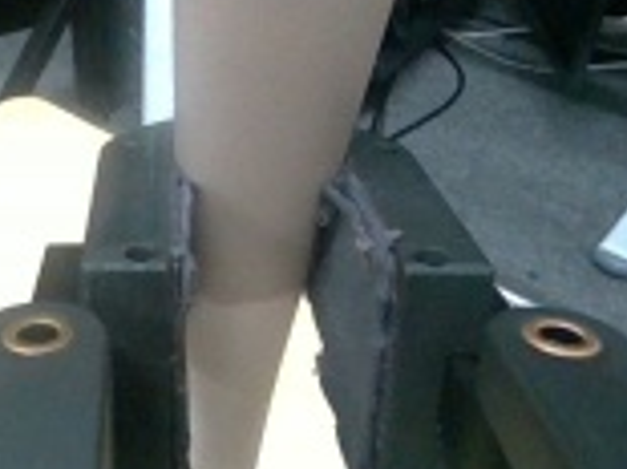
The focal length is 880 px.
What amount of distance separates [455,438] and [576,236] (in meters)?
1.447

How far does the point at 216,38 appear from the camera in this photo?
76mm

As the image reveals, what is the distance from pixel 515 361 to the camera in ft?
0.235

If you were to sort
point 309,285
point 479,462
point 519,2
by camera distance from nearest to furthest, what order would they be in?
point 479,462 → point 309,285 → point 519,2

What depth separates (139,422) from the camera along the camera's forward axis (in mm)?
80

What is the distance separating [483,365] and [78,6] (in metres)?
1.480

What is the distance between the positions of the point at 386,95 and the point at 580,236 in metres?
0.474

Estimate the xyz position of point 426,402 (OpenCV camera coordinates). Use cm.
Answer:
(1.0, 1.5, 8.2)

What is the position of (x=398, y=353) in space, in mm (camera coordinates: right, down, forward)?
(7, 10, 80)

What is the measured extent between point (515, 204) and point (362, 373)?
1.473 meters

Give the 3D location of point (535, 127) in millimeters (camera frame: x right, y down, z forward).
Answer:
(398, -201, 1696)

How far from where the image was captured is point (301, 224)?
9.2 centimetres

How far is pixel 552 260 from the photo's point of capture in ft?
4.679

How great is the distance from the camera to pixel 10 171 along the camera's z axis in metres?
0.590

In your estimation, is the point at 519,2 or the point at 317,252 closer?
the point at 317,252

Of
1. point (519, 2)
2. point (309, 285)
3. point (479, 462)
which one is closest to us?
point (479, 462)

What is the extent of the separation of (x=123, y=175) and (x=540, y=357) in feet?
0.141

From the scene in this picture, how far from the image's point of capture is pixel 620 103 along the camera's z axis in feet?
5.833

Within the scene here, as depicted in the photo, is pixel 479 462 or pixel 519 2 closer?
pixel 479 462

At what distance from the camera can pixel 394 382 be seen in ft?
0.265

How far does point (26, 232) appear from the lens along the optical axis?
0.545 metres

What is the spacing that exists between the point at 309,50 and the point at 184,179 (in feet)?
0.069

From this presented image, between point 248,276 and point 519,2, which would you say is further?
point 519,2
